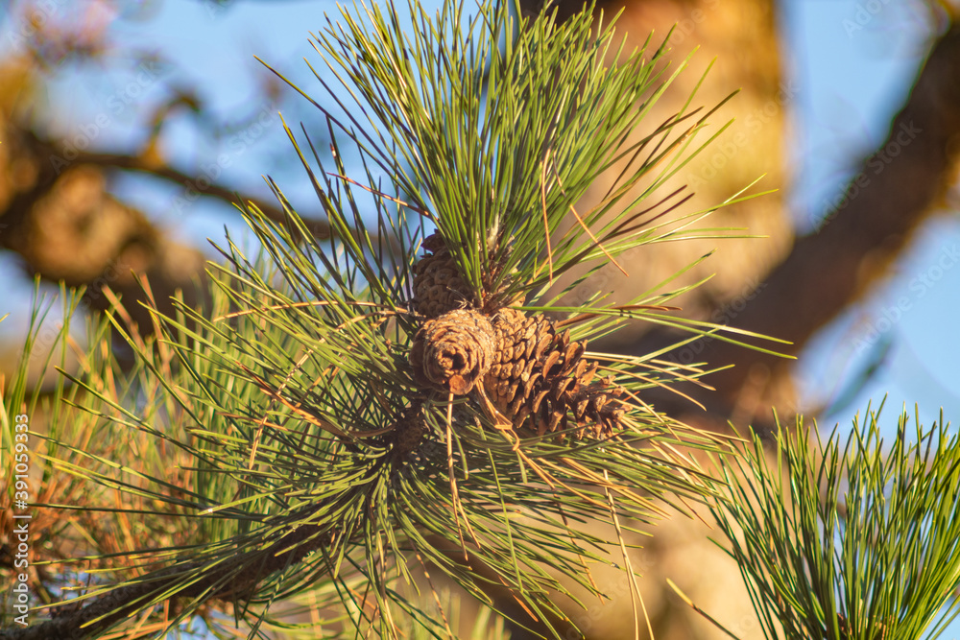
- range to the pine cone at (x=548, y=379): 296 millimetres.
- point-to-point distance the pine cone at (x=548, y=379)–point (x=587, y=92): 119 millimetres.
- point (x=910, y=544) depth value: 299 millimetres.
- point (x=495, y=255) distance to camera: 324 millimetres.
- camera range to point (x=404, y=486): 317 millimetres.
